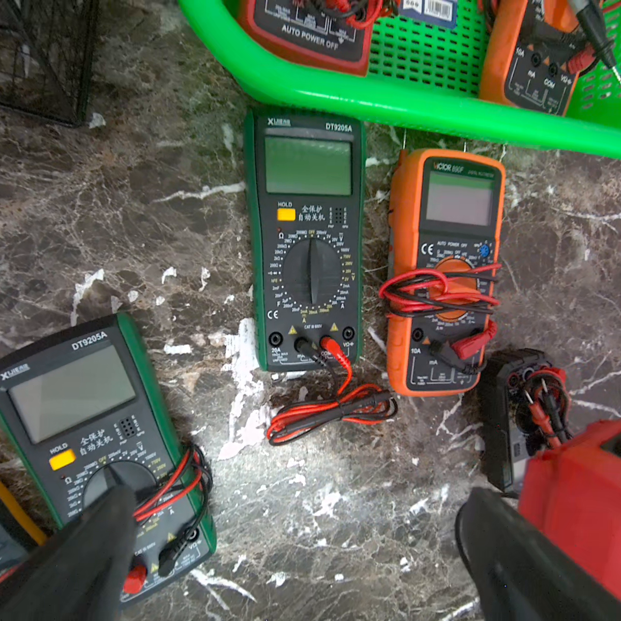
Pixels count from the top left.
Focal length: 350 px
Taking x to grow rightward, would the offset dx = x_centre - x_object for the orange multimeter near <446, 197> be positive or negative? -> negative
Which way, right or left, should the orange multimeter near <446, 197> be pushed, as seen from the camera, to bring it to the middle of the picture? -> left
